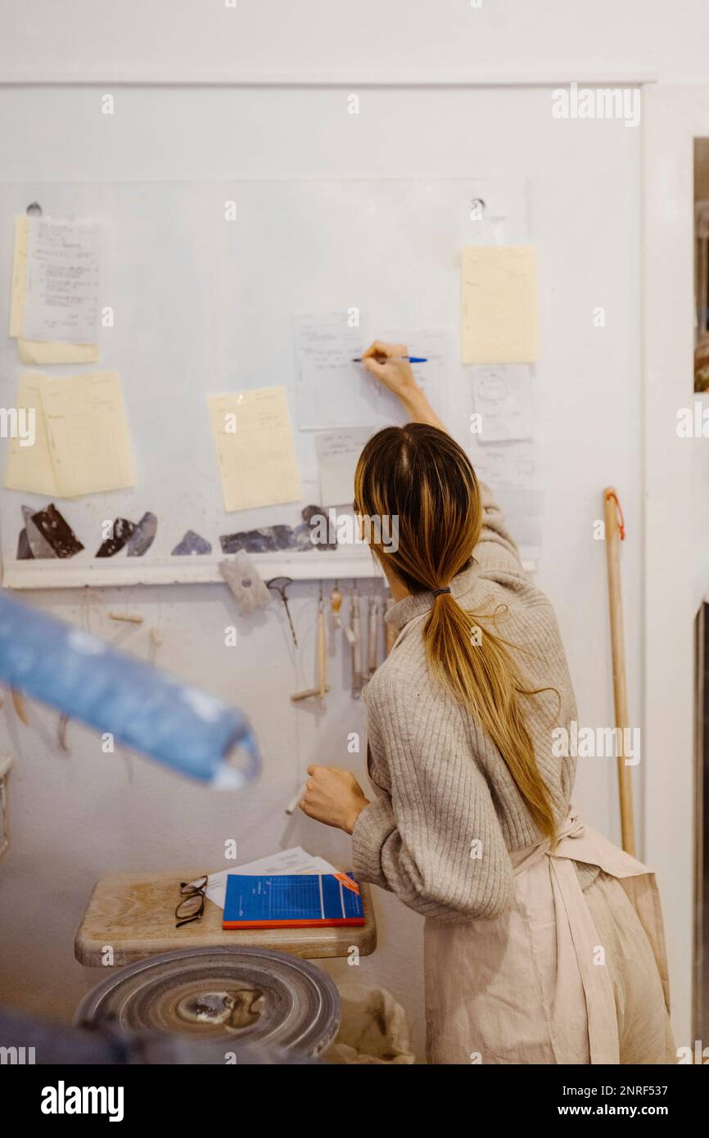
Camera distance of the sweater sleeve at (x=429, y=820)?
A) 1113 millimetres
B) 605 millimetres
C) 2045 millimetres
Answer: C) 2045 millimetres
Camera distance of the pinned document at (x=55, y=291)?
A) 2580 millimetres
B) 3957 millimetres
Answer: A) 2580 millimetres
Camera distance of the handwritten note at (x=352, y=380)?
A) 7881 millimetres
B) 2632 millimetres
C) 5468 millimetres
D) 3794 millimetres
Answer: B) 2632 millimetres
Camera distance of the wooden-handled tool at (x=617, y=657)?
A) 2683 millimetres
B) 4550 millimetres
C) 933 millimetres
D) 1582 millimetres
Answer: A) 2683 millimetres
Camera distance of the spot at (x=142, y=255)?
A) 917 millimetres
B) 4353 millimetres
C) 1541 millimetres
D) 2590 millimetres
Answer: D) 2590 millimetres
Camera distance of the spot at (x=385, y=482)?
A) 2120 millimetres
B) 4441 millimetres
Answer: A) 2120 millimetres
